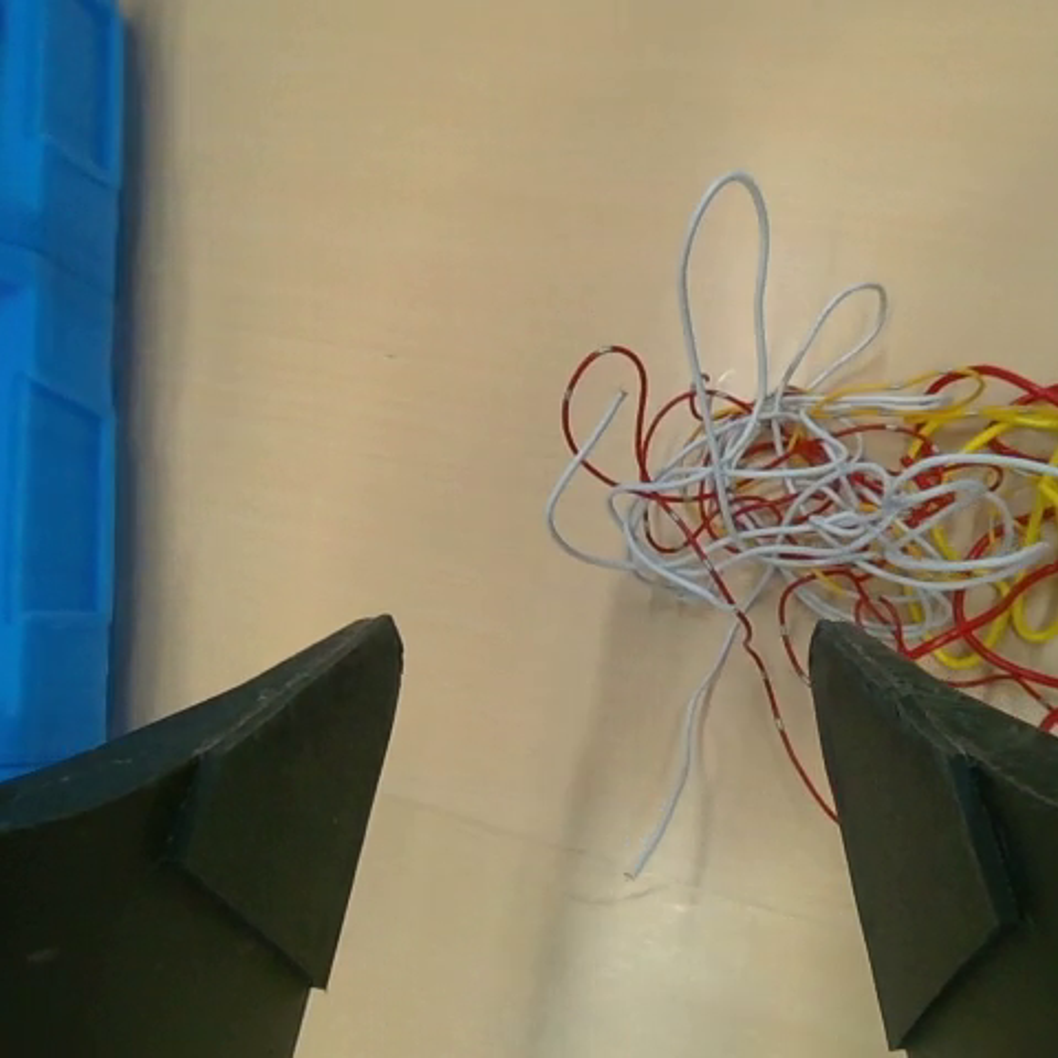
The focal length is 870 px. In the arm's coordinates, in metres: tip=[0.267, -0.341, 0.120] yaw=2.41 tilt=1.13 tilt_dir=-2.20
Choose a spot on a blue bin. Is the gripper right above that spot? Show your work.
Blue bin: pixel (20, 71)
Spot straight below the gripper: (696, 678)
Offset right in the picture ≈ -0.203 m
Offset up in the picture ≈ 0.191 m
Picture right, in the arm's axes = (cos(yaw), sin(yaw)) = (cos(2.41), sin(2.41)) = (-0.744, 0.668)
Picture up, in the arm's axes = (-sin(yaw), cos(yaw)) = (-0.668, -0.744)
Move = offset right × picture right + offset up × picture up = -0.203 × (-0.744, 0.668) + 0.191 × (-0.668, -0.744) = (0.023, -0.278) m
New position = tip + move = (0.267, -0.341) + (0.023, -0.278) = (0.290, -0.619) m
Distance to move = √(0.023² + (-0.278)²) = 0.279 m
Lined up (within 0.02 m)? 0.279 ≥ 0.02, so no
